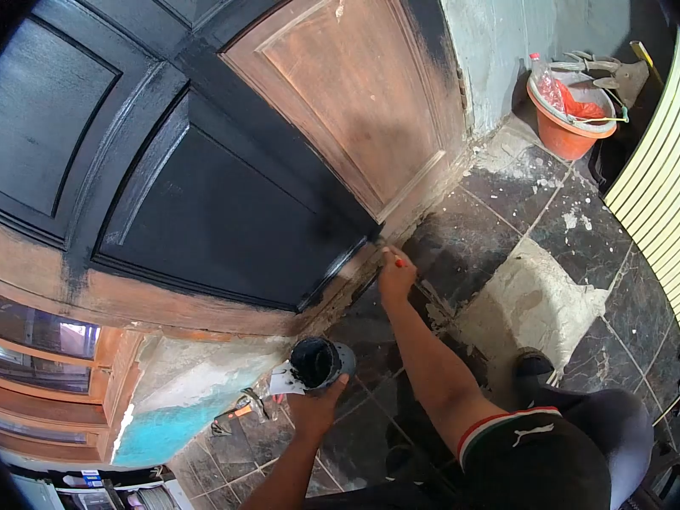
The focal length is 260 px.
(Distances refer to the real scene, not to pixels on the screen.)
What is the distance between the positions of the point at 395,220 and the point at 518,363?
1.705 ft

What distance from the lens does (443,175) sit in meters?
0.716

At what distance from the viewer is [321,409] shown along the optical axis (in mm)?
365

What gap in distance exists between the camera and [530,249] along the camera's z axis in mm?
565

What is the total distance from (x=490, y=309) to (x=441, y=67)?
585mm

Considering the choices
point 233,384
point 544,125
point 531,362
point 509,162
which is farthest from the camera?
point 233,384

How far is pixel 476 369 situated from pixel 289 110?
69.0 centimetres

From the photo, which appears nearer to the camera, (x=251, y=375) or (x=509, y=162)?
(x=509, y=162)

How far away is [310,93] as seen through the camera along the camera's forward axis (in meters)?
0.333

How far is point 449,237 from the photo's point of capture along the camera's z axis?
2.229 feet

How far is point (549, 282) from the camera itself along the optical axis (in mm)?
515

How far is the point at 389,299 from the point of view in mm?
526

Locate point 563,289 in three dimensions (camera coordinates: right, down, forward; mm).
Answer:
(577, 89, 489)

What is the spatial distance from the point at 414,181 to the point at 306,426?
0.613 metres

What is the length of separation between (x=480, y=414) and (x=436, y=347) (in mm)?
161

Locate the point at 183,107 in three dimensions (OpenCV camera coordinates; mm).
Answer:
(-193, -181, 241)

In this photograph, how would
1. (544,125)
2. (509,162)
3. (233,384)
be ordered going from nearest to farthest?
(544,125) → (509,162) → (233,384)

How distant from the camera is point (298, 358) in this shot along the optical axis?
1.428 ft

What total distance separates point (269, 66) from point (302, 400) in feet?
1.623

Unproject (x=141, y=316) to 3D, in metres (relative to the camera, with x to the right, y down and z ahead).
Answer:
(-0.370, 0.111, 0.373)

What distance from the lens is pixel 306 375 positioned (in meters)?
0.434

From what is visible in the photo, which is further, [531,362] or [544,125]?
[544,125]

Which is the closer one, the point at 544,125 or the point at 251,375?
the point at 544,125
